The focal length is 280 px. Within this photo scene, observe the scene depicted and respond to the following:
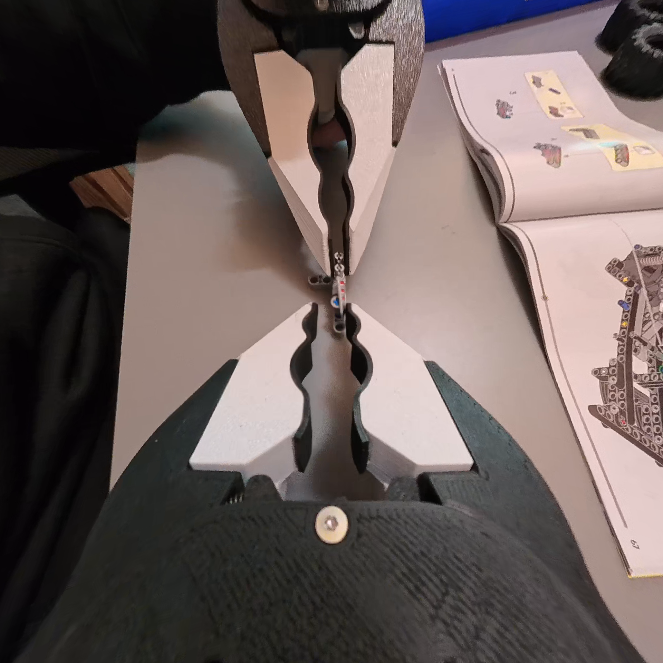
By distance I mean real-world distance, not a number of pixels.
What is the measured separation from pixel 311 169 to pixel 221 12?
2.78 inches

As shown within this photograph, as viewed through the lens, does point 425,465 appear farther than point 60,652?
Yes

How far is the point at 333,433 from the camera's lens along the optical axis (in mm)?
148

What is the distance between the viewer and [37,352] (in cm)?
17.8

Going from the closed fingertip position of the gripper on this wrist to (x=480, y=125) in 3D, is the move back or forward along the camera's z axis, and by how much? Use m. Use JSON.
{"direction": "forward", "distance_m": 0.075}

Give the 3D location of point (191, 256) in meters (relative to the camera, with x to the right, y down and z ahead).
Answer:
(-0.099, -0.053, 0.196)

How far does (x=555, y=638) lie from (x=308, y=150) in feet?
0.54

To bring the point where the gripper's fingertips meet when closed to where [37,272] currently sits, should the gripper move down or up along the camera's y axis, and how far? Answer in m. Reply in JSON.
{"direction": "up", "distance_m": 0.027}

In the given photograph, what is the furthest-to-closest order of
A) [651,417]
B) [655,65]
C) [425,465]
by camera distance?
[655,65]
[651,417]
[425,465]

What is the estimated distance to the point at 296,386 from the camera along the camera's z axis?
8.4 cm

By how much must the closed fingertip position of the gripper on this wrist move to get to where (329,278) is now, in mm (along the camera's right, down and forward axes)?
(-1, -20, 26)

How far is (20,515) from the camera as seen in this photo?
0.514 ft

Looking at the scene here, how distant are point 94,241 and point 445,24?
0.40 meters

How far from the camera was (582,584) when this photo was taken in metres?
0.05

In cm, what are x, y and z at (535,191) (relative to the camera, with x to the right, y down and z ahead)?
(13.4, -9.1, 18.2)

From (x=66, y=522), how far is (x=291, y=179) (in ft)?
0.81

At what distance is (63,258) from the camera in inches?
8.66

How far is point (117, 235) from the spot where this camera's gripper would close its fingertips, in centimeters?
27.1

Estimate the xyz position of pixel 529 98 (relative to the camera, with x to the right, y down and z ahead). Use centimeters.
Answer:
(17.1, -20.0, 23.9)

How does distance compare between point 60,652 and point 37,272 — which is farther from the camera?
point 37,272

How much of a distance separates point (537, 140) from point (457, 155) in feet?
0.17

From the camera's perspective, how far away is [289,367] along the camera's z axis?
9.0 cm

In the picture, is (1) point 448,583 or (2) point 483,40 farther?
(2) point 483,40

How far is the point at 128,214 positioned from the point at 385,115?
910 mm

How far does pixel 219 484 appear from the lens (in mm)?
59

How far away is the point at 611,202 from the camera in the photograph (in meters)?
0.18

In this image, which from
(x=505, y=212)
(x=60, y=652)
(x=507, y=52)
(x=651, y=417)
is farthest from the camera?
(x=507, y=52)
